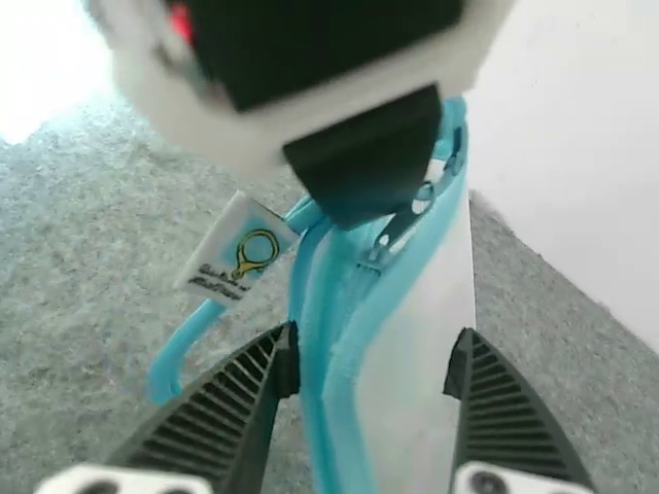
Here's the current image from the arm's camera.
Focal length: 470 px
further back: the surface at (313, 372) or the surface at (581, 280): surface at (581, 280)
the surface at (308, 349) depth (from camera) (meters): 0.15
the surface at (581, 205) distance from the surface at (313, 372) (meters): 0.35
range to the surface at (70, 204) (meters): 0.33
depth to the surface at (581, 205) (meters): 0.41
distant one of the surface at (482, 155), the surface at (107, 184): surface at (482, 155)
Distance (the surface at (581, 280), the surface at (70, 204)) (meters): 0.43
